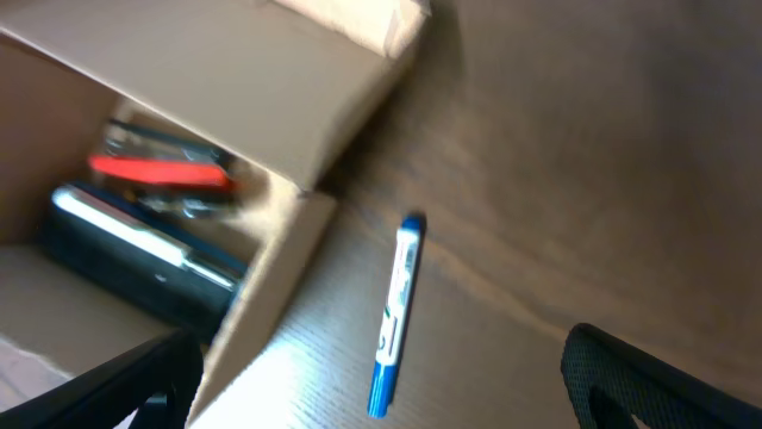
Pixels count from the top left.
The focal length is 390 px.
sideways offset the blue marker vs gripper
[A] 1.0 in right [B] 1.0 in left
[A] 1.0 in right
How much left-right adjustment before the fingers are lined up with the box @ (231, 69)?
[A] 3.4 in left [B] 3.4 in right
[A] 3.4 in left
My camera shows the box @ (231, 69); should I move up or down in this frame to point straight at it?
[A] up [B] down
[A] up
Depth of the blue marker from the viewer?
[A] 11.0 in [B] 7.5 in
[A] 11.0 in
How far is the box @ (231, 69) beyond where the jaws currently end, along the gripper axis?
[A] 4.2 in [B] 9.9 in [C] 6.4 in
[C] 6.4 in
